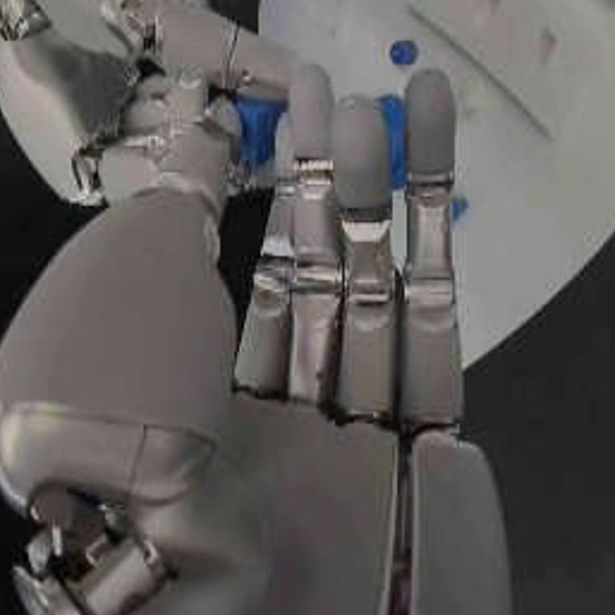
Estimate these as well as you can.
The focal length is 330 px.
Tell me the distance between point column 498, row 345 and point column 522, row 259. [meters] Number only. 0.060
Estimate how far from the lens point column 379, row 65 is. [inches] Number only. 8.7
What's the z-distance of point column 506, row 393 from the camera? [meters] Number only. 0.236
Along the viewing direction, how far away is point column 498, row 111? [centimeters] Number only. 16.4
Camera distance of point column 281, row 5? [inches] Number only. 11.0
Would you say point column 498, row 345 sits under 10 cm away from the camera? no
